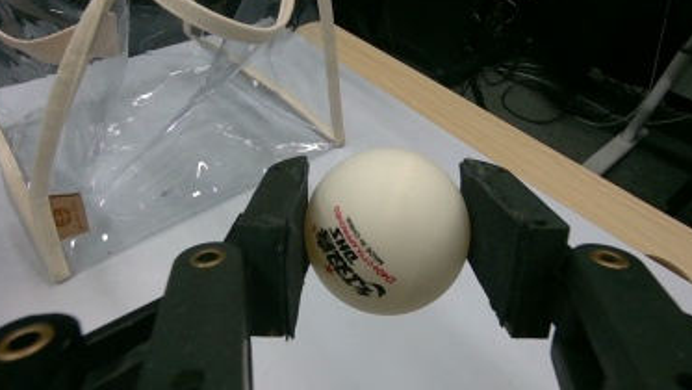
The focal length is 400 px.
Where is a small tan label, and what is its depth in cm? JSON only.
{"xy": [69, 216], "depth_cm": 26.5}
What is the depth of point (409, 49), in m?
1.690
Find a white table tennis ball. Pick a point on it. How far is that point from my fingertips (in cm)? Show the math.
Where the fingertips would meet: at (383, 190), depth: about 11.2 cm
White table tennis ball: at (386, 212), depth: about 8.2 cm
Forward = object depth - fingertip depth = 8.2 - 11.2 = -3.0 cm
Right of the fingertips: about -0.2 cm
Down from the fingertips: about 0.3 cm
Distance = sqrt(forward^2 + right^2 + down^2) = sqrt((-3.0)^2 + (-0.2)^2 + 0.3^2) = 3.0 cm
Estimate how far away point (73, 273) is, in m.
0.273
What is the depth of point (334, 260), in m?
0.085
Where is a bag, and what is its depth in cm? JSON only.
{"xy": [151, 88], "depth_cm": 43.8}
